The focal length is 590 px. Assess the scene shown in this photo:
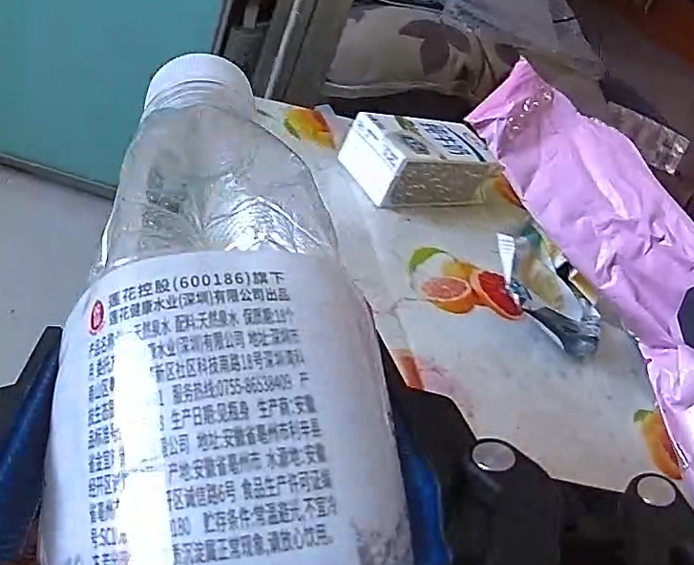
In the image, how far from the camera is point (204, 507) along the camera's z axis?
0.224ft

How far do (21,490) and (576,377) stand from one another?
0.309 meters

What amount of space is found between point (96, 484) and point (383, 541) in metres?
0.039

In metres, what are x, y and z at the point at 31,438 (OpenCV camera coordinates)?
(-0.046, 0.025, 0.078)

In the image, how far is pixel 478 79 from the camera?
0.765 m

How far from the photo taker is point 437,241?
36.7 cm

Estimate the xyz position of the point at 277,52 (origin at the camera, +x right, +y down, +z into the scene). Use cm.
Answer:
(-6.5, -22.9, 55.2)

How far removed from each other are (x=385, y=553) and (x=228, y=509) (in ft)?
0.071

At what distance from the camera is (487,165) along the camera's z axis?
0.395 meters

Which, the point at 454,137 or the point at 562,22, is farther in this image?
the point at 562,22

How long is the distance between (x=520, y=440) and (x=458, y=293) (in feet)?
0.321

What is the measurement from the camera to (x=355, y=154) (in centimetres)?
37.3

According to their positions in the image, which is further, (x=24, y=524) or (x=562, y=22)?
(x=562, y=22)

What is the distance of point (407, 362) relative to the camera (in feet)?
0.905

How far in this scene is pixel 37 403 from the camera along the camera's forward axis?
0.271ft

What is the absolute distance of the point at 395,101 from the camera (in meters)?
0.809

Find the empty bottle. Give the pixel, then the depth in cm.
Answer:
(221, 414), 7.6 cm

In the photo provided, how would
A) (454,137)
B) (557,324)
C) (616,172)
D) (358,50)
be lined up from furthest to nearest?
(358,50), (454,137), (557,324), (616,172)
